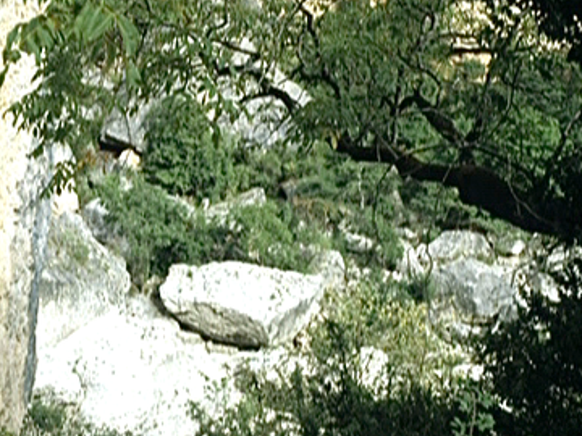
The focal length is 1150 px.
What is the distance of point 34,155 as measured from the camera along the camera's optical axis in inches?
186

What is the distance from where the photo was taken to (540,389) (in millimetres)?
5268

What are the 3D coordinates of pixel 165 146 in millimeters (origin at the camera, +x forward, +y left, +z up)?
(15067, 1645, 945)

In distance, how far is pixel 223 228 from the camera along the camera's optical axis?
13.6 m

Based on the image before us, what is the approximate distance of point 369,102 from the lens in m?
5.79

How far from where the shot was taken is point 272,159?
1542cm

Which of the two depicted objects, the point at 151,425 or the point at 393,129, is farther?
the point at 151,425

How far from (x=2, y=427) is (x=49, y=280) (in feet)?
19.4

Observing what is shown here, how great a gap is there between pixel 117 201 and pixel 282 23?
27.4ft

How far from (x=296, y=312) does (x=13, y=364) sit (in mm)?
5827

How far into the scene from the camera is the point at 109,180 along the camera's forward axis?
556 inches

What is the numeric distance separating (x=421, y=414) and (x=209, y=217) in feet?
26.9

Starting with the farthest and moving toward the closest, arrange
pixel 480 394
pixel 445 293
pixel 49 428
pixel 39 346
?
1. pixel 445 293
2. pixel 39 346
3. pixel 49 428
4. pixel 480 394

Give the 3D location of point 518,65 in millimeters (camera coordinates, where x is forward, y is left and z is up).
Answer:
(5571, -1089, 734)

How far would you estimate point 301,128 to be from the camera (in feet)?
18.4

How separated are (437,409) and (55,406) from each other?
432 cm

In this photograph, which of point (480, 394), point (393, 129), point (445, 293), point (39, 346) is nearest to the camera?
point (480, 394)

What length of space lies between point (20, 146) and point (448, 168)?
251cm

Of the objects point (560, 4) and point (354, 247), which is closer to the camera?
point (560, 4)

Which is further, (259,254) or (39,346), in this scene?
(259,254)

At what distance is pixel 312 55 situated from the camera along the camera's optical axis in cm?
617

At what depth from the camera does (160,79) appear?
4810 mm

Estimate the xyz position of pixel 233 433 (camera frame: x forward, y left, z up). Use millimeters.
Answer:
(7424, 370, -1389)
